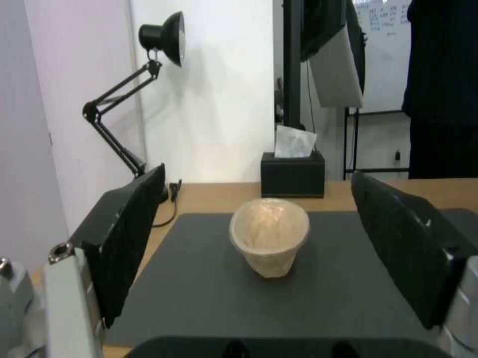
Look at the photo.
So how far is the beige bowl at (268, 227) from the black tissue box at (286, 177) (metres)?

They're about 0.258 metres apart.

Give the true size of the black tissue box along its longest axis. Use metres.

Roughly 0.193 metres at its longest.

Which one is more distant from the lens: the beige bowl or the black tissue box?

That would be the black tissue box.

